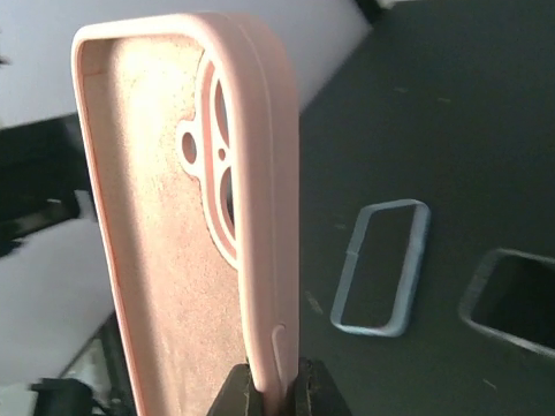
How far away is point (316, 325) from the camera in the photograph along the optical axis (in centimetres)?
49.5

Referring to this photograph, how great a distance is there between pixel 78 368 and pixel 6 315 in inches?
6.11

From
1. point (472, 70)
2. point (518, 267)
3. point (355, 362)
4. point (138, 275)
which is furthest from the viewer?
point (472, 70)

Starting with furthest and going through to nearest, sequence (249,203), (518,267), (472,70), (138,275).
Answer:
(472,70) > (518,267) > (138,275) > (249,203)

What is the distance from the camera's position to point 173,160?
0.11 metres

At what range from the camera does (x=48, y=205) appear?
26.8 cm

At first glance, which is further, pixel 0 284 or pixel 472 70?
pixel 0 284

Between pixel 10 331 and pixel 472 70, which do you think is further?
pixel 10 331

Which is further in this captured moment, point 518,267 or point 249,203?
point 518,267

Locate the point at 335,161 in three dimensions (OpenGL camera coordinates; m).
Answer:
(0.082, 0.065, -0.647)

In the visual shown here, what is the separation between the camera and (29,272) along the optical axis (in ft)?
2.43

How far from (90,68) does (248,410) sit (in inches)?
3.56

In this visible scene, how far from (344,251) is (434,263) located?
115mm

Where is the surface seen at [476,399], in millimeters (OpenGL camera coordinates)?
(154, -149, -346)

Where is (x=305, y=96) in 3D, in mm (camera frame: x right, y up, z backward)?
(52, 207, -849)

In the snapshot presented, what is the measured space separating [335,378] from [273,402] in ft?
1.28

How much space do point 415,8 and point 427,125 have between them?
291 mm

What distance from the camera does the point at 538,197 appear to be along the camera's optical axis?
0.41m

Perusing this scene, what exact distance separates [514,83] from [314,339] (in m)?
0.36

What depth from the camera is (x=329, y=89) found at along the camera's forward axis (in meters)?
0.78

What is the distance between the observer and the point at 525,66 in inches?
20.39

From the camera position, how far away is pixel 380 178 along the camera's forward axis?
0.57 metres

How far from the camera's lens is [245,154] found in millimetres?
65
